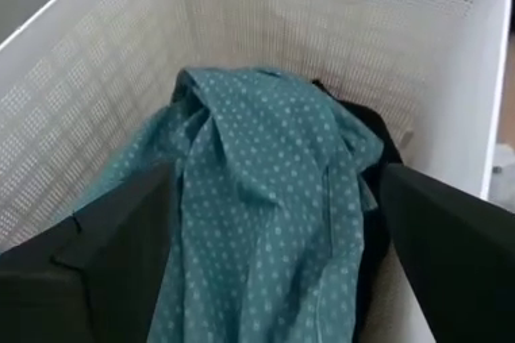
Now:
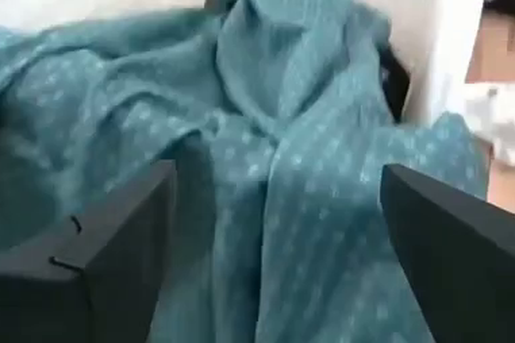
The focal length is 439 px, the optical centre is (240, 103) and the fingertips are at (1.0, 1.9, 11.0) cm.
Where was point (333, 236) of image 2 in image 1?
out of view
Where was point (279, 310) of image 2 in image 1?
out of view
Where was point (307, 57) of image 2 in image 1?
[285, 236]
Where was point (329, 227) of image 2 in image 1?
out of view
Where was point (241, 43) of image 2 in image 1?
[210, 184]
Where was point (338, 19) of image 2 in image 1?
[319, 160]
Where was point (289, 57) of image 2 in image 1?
[261, 230]
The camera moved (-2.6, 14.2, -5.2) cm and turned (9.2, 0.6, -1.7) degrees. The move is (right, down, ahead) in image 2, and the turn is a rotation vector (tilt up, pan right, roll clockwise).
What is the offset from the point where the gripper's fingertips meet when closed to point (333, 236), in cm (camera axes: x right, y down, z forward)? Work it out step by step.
In image 1: out of view, so can't triangulate
Depth ≈ 16.1 cm
Right of the camera = (x - centre x) * depth / focal length = (333 - 240) * 16.1 / 439 = 3.4 cm
Down from the camera = (y - centre y) * depth / focal length = (236 - 103) * 16.1 / 439 = 4.9 cm
Offset = (right, down, depth) - fingertips = (3.4, 4.9, 16.1) - (1.0, 1.9, 11.0) = (2.4, 3.0, 5.1) cm
Would closing now pinch that exact spot? no
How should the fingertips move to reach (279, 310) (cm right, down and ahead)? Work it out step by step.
In image 1: out of view, so can't triangulate
Depth ≈ 16.4 cm
Right of the camera = (x - centre x) * depth / focal length = (279 - 240) * 16.4 / 439 = 1.5 cm
Down from the camera = (y - centre y) * depth / focal length = (310 - 103) * 16.4 / 439 = 7.7 cm
Offset = (right, down, depth) - fingertips = (1.5, 7.7, 16.4) - (1.0, 1.9, 11.0) = (0.5, 5.8, 5.4) cm
Would closing now pinch that exact spot? no
